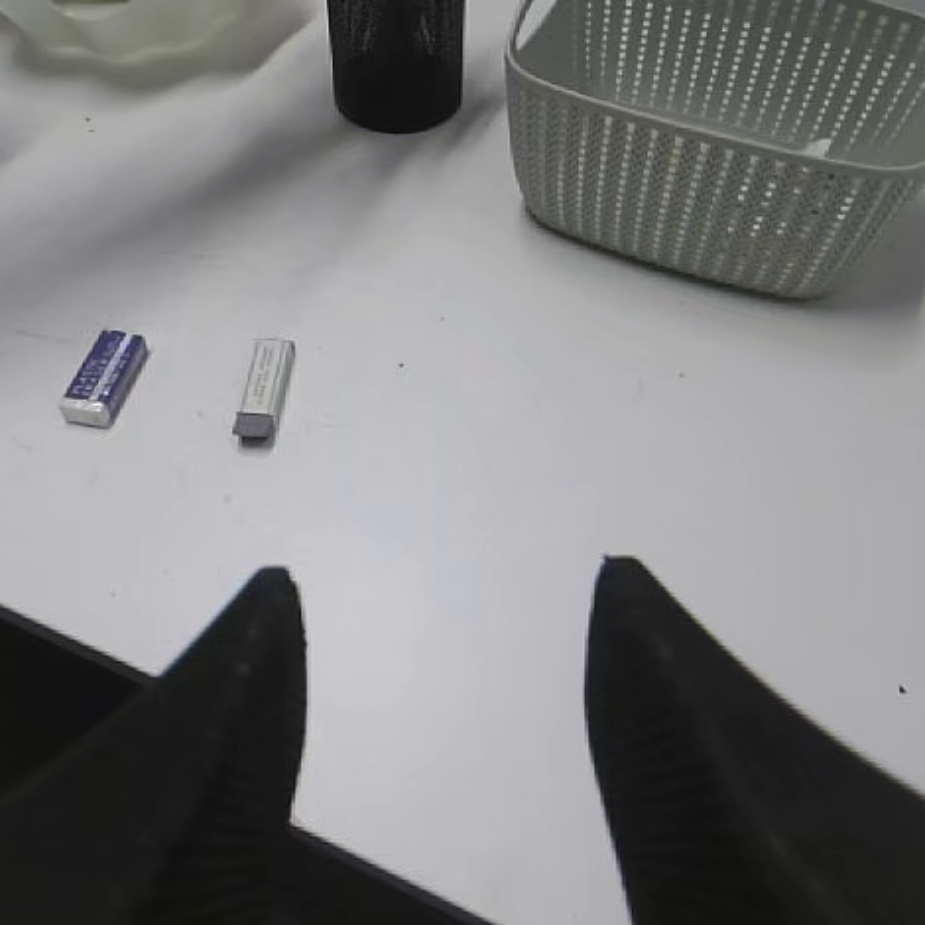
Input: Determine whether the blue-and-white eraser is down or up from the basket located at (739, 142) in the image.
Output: down
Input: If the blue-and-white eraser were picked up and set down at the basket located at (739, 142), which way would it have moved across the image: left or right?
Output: right
